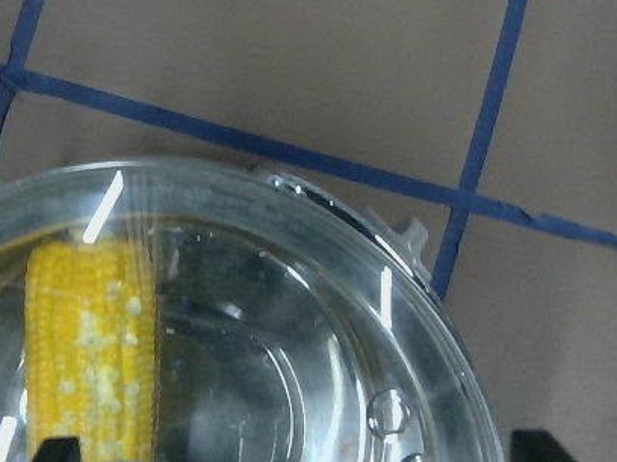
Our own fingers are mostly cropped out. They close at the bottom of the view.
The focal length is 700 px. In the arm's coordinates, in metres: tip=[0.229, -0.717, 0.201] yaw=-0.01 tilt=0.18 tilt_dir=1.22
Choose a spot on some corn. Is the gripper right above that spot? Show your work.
Corn: at (89, 293)
Where the gripper would land: (246, 346)
Gap right in the picture ≈ -0.059 m
Gap up in the picture ≈ 0.030 m
Picture right, in the arm's axes = (cos(yaw), sin(yaw)) = (cos(-0.01), sin(-0.01)) = (1.000, -0.010)
Picture up, in the arm's axes = (-sin(yaw), cos(yaw)) = (0.010, 1.000)
Move = gap right × picture right + gap up × picture up = -0.059 × (1.000, -0.010) + 0.030 × (0.010, 1.000) = (-0.059, 0.031) m
Target = tip + move = (0.229, -0.717) + (-0.059, 0.031) = (0.170, -0.686) m
Distance to move = √((-0.059)² + 0.031²) = 0.067 m
Lined up (within 0.02 m)? 0.067 ≥ 0.02, so no
